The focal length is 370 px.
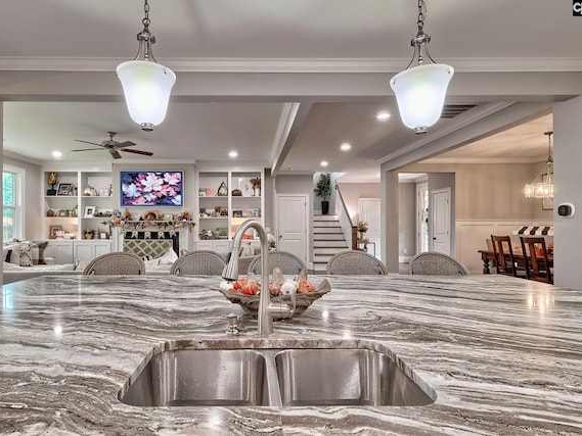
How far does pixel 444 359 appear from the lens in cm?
96

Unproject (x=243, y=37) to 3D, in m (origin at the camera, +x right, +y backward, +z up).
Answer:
(-0.32, -2.56, 1.24)

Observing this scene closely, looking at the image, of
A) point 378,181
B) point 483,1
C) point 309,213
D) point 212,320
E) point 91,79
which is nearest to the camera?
point 212,320

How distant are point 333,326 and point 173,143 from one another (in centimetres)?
544

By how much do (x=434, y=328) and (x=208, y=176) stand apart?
24.1 ft

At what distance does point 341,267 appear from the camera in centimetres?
280

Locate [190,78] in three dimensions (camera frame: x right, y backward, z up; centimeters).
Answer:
(-80, -297, 112)

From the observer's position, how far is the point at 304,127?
4.70 m

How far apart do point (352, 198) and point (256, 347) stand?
35.3ft

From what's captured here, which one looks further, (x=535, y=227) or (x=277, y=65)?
(x=535, y=227)

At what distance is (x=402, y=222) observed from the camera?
11662 millimetres

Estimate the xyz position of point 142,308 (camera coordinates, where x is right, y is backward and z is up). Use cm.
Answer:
(-60, -149, -37)

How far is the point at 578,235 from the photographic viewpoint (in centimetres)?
310

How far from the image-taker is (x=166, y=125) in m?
4.90

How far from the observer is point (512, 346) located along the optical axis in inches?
41.6

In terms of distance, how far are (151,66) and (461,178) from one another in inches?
294

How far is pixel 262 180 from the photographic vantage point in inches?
315

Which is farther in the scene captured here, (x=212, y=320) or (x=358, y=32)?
(x=358, y=32)

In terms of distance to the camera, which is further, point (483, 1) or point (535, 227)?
point (535, 227)

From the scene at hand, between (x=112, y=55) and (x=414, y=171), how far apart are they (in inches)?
241

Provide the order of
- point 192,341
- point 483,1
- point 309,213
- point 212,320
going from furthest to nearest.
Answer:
point 309,213 > point 483,1 > point 212,320 > point 192,341

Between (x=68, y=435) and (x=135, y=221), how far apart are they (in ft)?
23.8

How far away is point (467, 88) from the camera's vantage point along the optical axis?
10.0 feet
